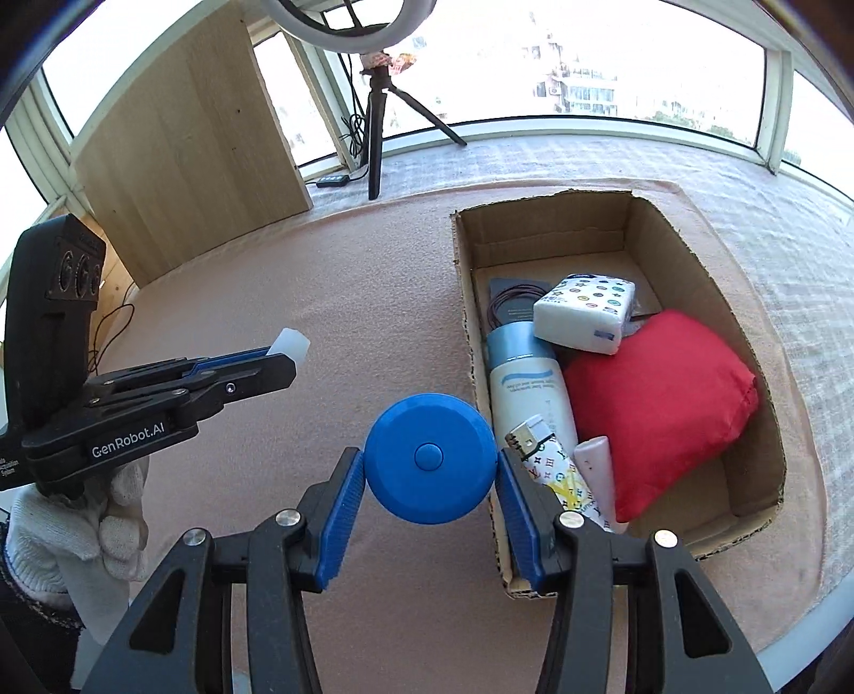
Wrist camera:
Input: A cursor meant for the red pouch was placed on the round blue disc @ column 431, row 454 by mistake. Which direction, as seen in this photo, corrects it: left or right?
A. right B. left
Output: A.
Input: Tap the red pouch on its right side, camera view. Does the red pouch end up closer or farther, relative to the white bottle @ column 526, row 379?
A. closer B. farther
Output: A.
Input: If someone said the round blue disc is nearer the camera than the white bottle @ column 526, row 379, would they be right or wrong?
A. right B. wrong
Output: A.
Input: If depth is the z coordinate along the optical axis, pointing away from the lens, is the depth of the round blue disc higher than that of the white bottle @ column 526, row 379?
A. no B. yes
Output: A.
